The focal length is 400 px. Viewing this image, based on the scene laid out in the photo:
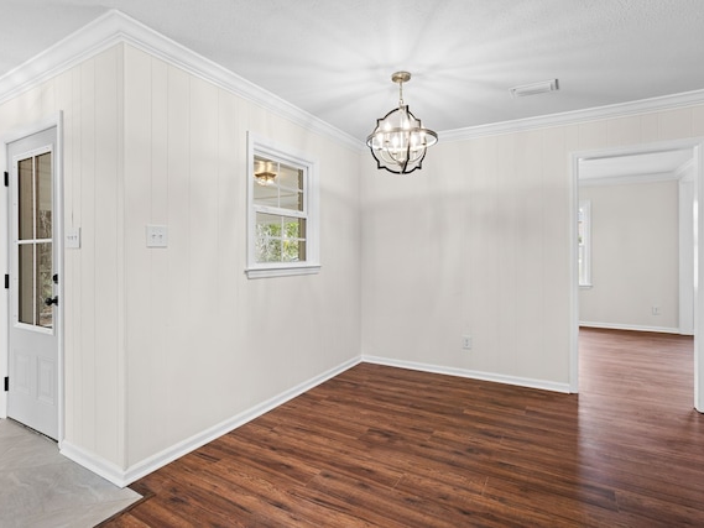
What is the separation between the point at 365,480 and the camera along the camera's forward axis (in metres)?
2.25

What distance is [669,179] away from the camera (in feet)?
21.7

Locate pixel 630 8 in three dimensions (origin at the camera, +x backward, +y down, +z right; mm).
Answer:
(-2139, -1336, 1449)

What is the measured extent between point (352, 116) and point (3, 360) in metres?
3.46

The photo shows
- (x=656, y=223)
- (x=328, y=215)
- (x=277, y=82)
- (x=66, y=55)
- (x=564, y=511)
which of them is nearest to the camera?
(x=564, y=511)

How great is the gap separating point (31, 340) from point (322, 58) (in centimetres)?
279

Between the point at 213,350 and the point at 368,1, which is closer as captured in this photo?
the point at 368,1

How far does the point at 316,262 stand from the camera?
3872mm

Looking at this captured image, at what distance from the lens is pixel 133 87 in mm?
2192

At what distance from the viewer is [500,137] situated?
398 cm

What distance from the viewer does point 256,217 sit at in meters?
3.25

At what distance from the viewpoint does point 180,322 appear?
97.7 inches

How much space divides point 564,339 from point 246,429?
2.90 metres

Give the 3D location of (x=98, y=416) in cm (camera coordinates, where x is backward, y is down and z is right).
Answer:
(-228, 88, -147)

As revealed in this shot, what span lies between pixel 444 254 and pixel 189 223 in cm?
265

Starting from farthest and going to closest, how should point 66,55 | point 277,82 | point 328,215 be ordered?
1. point 328,215
2. point 277,82
3. point 66,55

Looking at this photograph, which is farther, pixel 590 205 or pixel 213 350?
pixel 590 205

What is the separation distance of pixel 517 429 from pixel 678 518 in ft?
3.40

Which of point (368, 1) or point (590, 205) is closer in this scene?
point (368, 1)

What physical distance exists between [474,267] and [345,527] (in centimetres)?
286

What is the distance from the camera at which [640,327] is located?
6.78 m

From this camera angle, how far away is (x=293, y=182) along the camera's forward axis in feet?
12.2

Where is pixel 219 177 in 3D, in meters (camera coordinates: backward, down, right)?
(-2.77, -0.60, -0.92)
